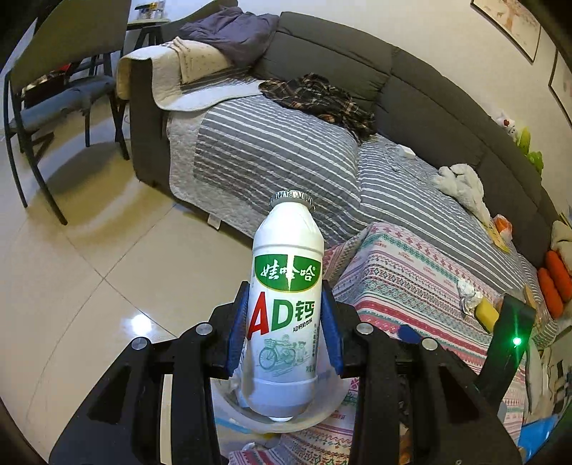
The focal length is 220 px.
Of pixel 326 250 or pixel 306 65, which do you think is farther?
pixel 306 65

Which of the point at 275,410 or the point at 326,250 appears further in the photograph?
the point at 326,250

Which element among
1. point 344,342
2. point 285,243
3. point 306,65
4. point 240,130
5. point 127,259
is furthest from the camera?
point 306,65

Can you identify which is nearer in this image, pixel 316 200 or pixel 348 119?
pixel 316 200

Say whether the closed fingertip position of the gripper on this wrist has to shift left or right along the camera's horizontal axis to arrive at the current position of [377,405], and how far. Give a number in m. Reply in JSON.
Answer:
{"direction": "right", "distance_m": 0.027}

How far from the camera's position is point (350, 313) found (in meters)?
0.095

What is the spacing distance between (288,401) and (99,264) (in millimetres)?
704

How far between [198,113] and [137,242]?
43.1cm

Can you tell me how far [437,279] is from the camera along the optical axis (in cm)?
38.3

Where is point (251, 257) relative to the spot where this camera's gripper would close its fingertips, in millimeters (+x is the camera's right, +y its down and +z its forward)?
(-107, 39, 548)

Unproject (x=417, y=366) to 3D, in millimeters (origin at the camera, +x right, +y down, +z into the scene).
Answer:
(50, 50, 61)

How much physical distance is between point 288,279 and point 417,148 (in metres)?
0.929

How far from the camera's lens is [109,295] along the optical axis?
45.5 cm

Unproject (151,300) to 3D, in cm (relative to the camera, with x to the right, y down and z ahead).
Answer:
(-36.7, 18.0, 50.0)

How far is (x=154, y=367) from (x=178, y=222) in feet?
2.277

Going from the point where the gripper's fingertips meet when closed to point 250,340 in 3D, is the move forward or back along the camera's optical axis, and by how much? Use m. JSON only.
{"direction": "back", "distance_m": 0.029}

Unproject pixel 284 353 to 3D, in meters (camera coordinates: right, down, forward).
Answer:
(-0.001, 0.057, 0.094)

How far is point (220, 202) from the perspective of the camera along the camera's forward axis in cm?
60.8

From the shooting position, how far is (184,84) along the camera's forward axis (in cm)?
50.2

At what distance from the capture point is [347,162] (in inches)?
18.76

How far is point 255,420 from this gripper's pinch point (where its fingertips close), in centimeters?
17.3

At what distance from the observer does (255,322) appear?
102 mm

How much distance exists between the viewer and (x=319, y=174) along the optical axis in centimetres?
46.5

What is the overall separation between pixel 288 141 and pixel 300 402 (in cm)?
47.6

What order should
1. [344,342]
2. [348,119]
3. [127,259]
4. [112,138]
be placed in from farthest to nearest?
[112,138] → [348,119] → [127,259] → [344,342]

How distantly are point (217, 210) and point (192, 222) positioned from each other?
130mm

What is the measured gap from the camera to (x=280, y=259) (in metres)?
0.105
